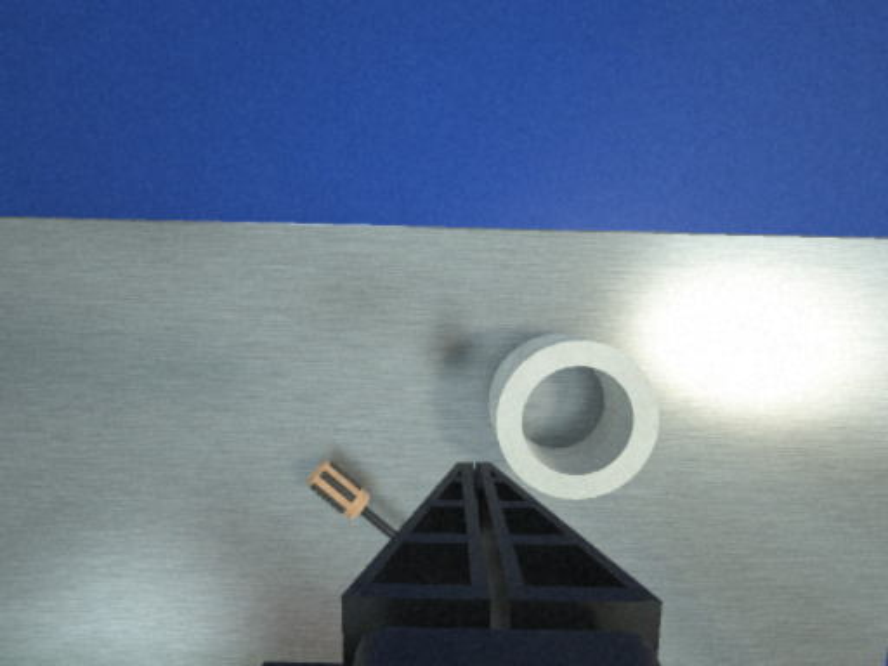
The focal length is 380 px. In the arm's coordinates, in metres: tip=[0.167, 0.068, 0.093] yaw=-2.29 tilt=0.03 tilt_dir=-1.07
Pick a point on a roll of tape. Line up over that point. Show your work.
Roll of tape: pixel (604, 444)
Where the gripper would land: (459, 389)
Gap right in the image: about 0.107 m
Gap up in the image: about -0.035 m
Image right, in the arm's axes = (cos(yaw), sin(yaw)) = (cos(-2.29), sin(-2.29)) = (-0.659, -0.752)
Image up, in the arm's axes = (-sin(yaw), cos(yaw)) = (0.752, -0.659)
Move = gap right * image right + gap up * image up = 0.107 * (-0.659, -0.752) + (-0.035) * (0.752, -0.659) = (-0.097, -0.057) m
Goal = tip + move = (0.167, 0.068) + (-0.097, -0.057) = (0.070, 0.011) m
Distance to move = sqrt((-0.097)^2 + (-0.057)^2) = 0.113 m
Lined up before the move (within 0.02 m)? 0.113 >= 0.02, so no
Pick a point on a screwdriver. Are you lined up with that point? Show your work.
Screwdriver: pixel (346, 495)
Where the gripper would land: (459, 389)
Gap right in the image: about -0.086 m
Gap up in the image: about -0.077 m
Image right, in the arm's axes = (cos(yaw), sin(yaw)) = (cos(-2.29), sin(-2.29)) = (-0.659, -0.752)
Image up, in the arm's axes = (-sin(yaw), cos(yaw)) = (0.752, -0.659)
Move = gap right * image right + gap up * image up = -0.086 * (-0.659, -0.752) + (-0.077) * (0.752, -0.659) = (-0.001, 0.115) m
Goal = tip + move = (0.167, 0.068) + (-0.001, 0.115) = (0.166, 0.183) m
Distance to move = sqrt((-0.001)^2 + 0.115^2) = 0.115 m
Lined up (within 0.02 m)? 0.115 >= 0.02, so no
